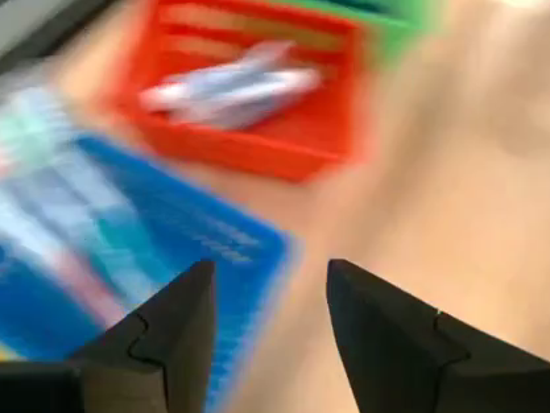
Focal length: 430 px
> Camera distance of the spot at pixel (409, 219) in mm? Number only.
302
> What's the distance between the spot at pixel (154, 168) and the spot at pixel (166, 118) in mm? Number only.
81
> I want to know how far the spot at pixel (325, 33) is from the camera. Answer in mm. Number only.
301
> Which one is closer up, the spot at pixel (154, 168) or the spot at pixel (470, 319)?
spot at pixel (154, 168)
